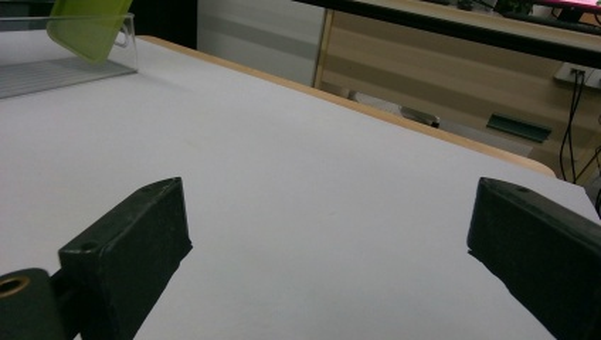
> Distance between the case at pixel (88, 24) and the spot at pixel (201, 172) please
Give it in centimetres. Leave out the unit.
24.7
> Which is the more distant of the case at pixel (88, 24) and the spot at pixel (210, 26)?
spot at pixel (210, 26)
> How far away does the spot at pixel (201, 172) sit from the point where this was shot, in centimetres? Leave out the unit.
25.8
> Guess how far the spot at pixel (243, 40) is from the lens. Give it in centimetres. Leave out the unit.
163.0
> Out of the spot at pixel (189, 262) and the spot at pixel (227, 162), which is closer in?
spot at pixel (189, 262)
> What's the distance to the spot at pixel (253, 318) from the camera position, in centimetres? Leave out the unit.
16.0
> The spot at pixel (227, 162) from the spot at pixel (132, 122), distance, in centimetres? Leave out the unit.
11.6
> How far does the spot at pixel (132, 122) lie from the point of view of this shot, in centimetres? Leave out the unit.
30.8
